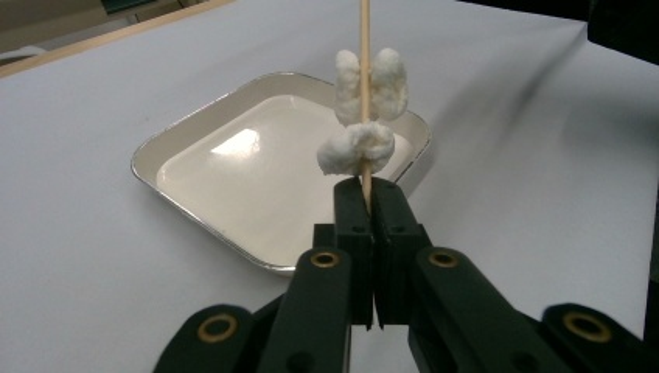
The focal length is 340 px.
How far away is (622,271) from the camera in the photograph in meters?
0.17

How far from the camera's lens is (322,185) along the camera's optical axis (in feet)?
0.69

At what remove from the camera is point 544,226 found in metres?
0.19

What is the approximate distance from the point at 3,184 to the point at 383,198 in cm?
25.9

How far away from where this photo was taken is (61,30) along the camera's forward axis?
1275 mm

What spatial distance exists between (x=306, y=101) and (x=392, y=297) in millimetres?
226

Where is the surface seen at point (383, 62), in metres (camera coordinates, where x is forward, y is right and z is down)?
(0.099, 0.016, -0.036)

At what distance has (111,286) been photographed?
0.16 meters

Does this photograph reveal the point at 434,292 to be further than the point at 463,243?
No

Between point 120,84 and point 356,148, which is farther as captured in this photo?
point 120,84

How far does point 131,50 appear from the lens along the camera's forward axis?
0.36m

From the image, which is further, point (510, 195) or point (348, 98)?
point (510, 195)

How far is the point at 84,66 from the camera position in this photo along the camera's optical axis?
1.112 ft

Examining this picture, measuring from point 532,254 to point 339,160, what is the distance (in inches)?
5.35

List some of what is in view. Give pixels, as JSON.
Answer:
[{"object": "thin wooden skewer", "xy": [364, 50]}]

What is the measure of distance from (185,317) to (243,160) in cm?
10.7

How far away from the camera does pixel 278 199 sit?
0.20 metres

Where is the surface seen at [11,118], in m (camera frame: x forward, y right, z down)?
(0.271, -0.257, -0.055)
